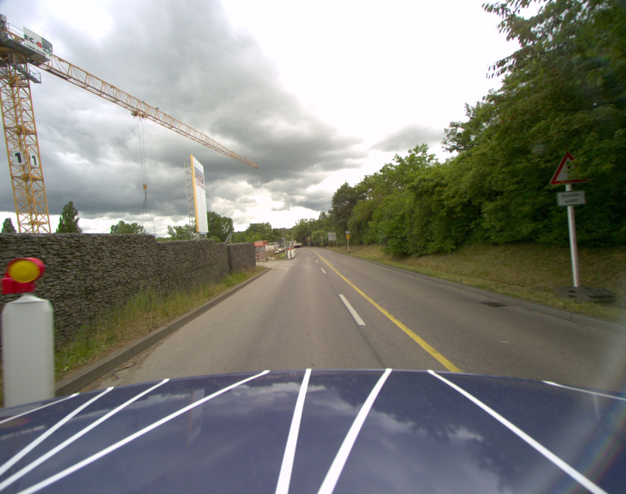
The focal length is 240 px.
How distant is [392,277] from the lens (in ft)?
37.1

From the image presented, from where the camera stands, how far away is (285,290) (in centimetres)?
925

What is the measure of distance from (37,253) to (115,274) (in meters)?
1.41

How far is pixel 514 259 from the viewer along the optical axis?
8366mm

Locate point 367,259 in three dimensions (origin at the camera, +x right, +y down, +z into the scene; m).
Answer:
(4.61, 1.05, 20.17)

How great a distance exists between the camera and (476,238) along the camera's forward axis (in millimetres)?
9731

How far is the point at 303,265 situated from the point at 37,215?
29.7m

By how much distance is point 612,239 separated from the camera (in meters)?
5.79

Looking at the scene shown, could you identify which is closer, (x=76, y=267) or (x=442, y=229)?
(x=76, y=267)

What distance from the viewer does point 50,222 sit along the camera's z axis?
87.7 ft

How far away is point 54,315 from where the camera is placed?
346 cm

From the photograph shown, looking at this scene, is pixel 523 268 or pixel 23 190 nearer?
pixel 523 268

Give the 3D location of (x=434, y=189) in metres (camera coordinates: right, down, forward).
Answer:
(5.35, -2.52, 10.55)

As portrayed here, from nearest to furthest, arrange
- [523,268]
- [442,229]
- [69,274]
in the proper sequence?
1. [69,274]
2. [523,268]
3. [442,229]

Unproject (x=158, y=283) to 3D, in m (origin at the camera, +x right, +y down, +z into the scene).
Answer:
(-3.92, 0.94, 5.95)

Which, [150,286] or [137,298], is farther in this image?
[150,286]

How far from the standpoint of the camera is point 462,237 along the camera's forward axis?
11170mm

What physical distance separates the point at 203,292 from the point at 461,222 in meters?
11.3

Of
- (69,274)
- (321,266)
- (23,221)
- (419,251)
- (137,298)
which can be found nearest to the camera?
(69,274)

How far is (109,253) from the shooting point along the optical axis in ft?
14.9

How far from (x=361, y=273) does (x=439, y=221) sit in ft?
15.9

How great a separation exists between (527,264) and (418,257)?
256 inches

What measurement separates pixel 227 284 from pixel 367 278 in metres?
6.51
